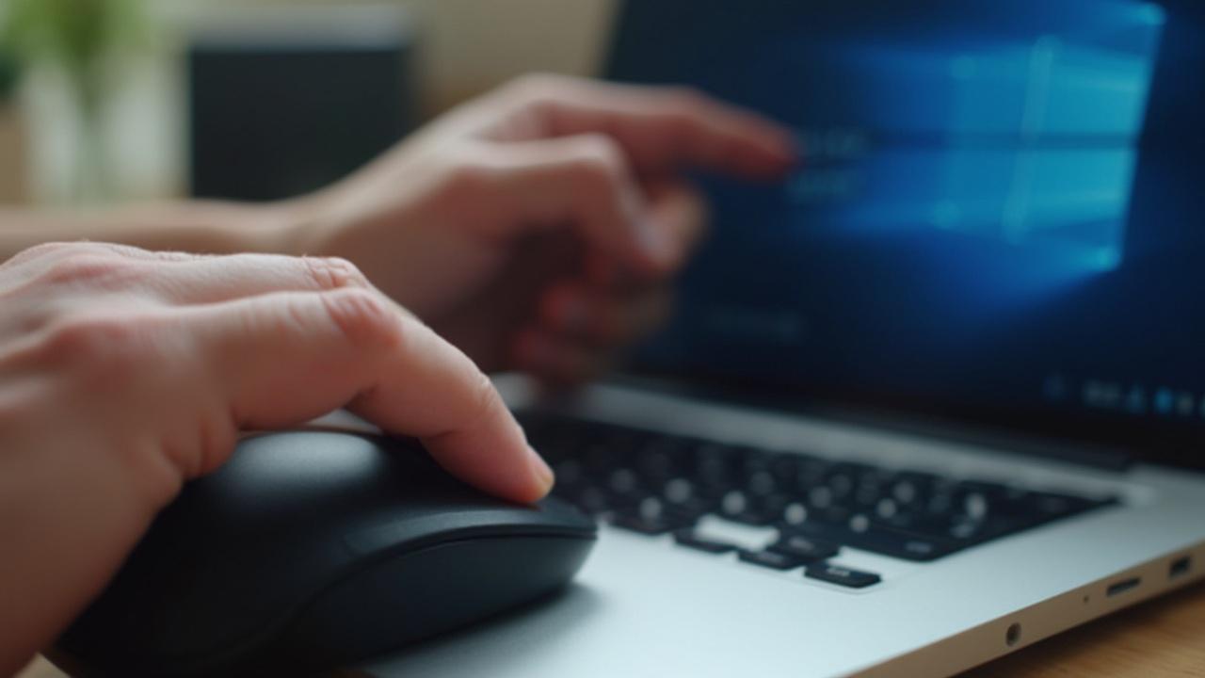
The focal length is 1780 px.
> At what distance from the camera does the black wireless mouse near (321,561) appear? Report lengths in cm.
~30.8 cm.
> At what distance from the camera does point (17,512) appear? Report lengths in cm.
~29.9 cm.
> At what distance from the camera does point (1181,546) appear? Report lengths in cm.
~37.6 cm.
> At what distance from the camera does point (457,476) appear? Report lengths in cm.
~34.8 cm.
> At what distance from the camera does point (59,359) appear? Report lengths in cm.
~31.1 cm.
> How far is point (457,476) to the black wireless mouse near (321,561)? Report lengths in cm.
~4.6 cm.
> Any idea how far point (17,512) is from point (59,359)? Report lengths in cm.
~2.8 cm.
